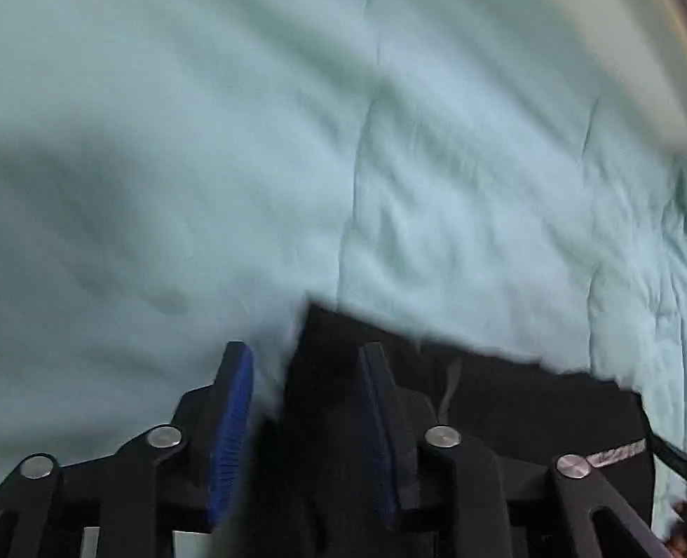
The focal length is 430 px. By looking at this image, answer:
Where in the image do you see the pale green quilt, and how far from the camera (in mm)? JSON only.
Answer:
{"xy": [177, 78], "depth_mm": 188}

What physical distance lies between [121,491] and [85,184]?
5.36 inches

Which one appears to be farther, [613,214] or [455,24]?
[613,214]

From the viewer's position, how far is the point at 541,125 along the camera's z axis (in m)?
0.45

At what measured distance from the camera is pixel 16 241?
0.13 metres

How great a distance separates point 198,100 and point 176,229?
0.07 meters

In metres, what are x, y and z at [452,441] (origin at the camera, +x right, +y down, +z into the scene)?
(0.023, 0.034, 0.083)

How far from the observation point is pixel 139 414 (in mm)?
152

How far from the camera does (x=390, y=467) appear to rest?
0.267 ft

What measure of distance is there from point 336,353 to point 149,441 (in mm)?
139

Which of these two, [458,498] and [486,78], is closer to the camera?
[458,498]

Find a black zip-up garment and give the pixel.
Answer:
(514,422)

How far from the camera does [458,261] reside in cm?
30.1

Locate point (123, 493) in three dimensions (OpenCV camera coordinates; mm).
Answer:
(-37, 39, 63)

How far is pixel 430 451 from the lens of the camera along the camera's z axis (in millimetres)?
81

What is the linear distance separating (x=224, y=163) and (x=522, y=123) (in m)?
0.35

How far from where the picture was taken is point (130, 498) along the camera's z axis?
62mm

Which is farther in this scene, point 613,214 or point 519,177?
point 613,214

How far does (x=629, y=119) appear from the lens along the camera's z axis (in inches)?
24.38
